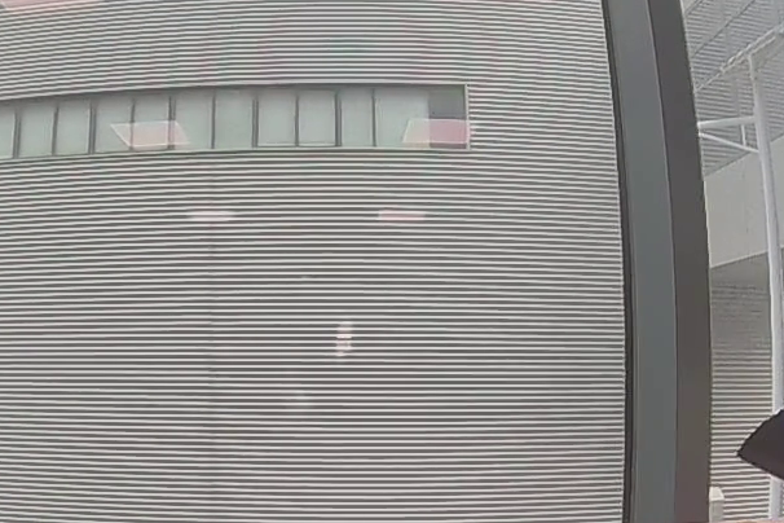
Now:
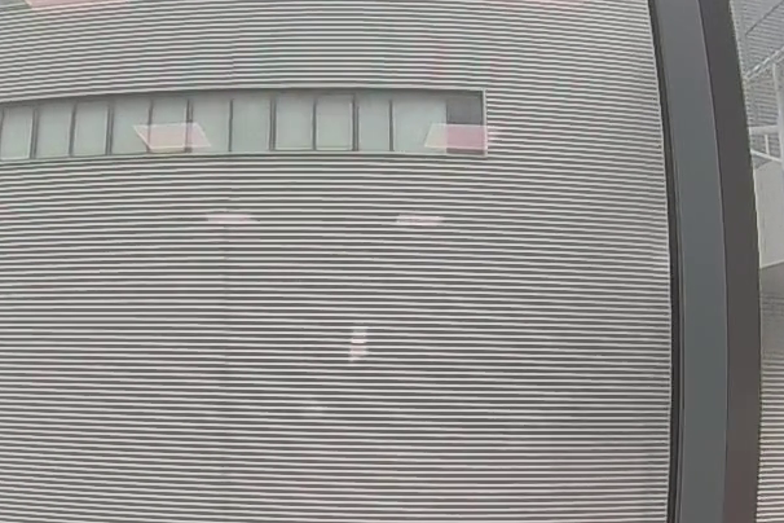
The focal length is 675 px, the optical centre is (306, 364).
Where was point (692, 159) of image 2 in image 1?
[657, 152]
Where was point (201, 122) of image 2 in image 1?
[183, 119]
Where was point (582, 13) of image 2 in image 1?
[561, 6]
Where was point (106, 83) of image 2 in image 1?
[85, 84]
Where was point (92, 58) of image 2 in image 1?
[63, 60]
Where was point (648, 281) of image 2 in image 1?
[614, 274]
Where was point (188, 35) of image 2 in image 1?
[156, 35]
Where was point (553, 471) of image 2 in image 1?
[517, 464]
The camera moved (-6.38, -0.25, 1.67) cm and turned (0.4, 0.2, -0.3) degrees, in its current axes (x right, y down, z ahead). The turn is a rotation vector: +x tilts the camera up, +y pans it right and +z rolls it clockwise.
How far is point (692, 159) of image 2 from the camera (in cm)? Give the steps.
In image 1: (657, 152)
Lens distortion: too large to triangulate
Estimated depth ≈ 103.8 cm
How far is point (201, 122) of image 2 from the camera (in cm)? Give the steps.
In image 1: (183, 119)
Lens distortion: too large to triangulate
Estimated depth ≈ 115.0 cm
